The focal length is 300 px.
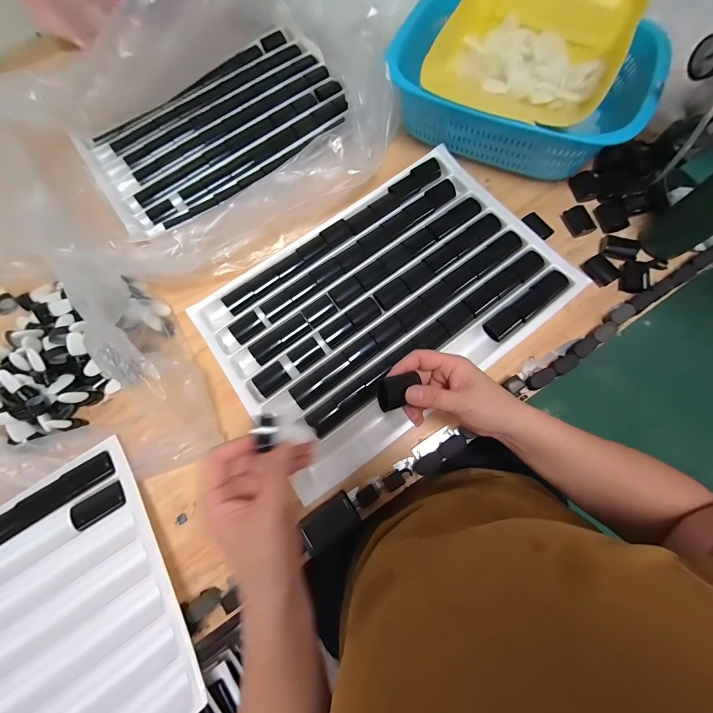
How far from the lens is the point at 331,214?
0.515m

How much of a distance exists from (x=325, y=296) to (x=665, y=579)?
42.9cm

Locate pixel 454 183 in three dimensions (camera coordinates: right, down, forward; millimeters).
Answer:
(167, -295, 514)

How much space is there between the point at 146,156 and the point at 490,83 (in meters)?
0.617

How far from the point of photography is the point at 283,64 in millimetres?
609

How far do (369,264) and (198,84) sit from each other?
0.528 meters

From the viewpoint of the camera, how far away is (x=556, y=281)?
0.451m

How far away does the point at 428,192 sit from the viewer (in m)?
0.505

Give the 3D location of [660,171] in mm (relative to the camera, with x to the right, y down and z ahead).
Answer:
(487, -297, 485)

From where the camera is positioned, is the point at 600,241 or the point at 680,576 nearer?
the point at 680,576

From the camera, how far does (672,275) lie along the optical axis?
0.447m

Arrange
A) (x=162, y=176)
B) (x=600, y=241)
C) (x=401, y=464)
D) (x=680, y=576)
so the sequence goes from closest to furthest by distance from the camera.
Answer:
(x=680, y=576) → (x=401, y=464) → (x=600, y=241) → (x=162, y=176)

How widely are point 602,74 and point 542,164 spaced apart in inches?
6.48

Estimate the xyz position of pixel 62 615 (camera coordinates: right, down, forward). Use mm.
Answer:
(-345, 305, 356)

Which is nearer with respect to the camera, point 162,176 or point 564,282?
point 564,282

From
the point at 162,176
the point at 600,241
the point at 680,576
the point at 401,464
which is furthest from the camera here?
the point at 162,176

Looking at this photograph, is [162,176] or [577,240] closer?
[577,240]

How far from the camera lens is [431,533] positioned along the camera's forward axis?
0.944 feet

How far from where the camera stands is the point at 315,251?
48.5 centimetres

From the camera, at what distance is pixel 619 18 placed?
473 mm

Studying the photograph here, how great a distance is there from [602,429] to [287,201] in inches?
65.26

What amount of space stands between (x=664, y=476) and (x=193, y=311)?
59.4cm

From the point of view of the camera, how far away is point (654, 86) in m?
0.436
